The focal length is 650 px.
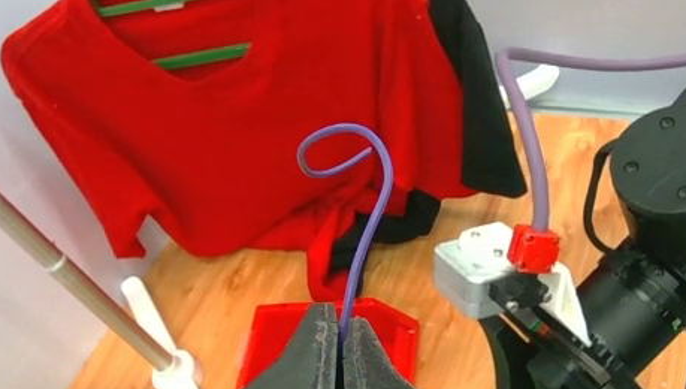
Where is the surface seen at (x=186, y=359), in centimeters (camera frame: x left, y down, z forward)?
(19.1, 20.1, 77.0)

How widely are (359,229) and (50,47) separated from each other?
383 millimetres

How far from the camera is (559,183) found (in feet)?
2.704

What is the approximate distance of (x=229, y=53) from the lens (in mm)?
609

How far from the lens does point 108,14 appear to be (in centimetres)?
58.1

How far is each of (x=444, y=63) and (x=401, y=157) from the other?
11.6 cm

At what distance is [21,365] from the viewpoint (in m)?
0.771

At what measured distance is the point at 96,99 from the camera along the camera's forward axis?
655mm

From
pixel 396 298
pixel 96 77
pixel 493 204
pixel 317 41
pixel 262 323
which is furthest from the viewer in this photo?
pixel 493 204

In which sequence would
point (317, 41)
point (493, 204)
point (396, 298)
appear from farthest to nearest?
1. point (493, 204)
2. point (396, 298)
3. point (317, 41)

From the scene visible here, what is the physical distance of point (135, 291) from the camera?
87.9cm

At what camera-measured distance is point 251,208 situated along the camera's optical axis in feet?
2.622

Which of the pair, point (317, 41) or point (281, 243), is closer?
point (317, 41)

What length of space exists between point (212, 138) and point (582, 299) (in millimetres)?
449

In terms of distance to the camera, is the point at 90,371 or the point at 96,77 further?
the point at 90,371

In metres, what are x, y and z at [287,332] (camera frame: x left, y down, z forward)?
(0.063, 0.158, 0.726)

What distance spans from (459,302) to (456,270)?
18 mm

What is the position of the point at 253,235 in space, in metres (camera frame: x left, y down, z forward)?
(0.120, 0.056, 0.861)

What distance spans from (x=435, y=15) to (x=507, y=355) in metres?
0.330

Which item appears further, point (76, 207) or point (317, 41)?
point (76, 207)

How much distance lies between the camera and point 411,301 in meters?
0.770

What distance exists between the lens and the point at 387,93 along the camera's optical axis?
631 mm

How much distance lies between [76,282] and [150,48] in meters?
0.234
